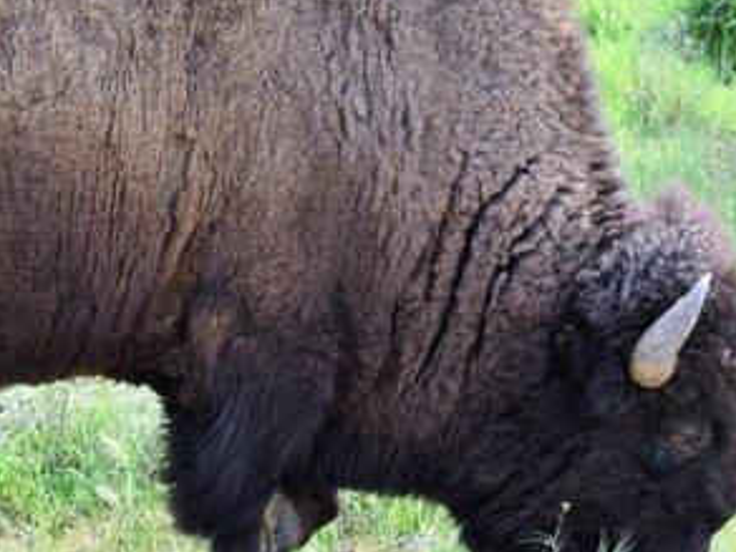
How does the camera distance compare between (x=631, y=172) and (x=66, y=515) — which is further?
(x=631, y=172)

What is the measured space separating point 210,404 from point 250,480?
214 millimetres

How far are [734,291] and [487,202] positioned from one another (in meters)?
0.67

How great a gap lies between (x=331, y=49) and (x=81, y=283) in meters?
0.87

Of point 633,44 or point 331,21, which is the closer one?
point 331,21

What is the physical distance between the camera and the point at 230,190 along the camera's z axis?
13428 millimetres

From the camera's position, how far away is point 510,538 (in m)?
14.0

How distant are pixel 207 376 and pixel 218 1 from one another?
0.93 meters

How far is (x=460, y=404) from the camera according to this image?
13.9 metres

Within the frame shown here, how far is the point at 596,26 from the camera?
22.3 m

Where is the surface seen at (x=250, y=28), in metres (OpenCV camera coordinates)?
(-0.29, -0.61, 13.53)

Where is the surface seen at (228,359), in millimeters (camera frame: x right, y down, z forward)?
(-346, 206, 13471)

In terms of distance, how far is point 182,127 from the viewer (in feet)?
44.1

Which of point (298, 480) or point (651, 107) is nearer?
point (298, 480)

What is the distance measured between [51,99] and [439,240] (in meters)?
1.15

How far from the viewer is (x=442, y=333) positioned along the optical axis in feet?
45.4

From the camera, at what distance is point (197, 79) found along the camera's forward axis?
13453 millimetres

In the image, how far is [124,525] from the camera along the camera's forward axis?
1526 cm

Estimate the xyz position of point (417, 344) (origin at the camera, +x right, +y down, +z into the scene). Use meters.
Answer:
(0.12, 0.17, 13.79)

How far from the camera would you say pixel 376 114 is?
1364 cm

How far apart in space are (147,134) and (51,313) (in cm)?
50
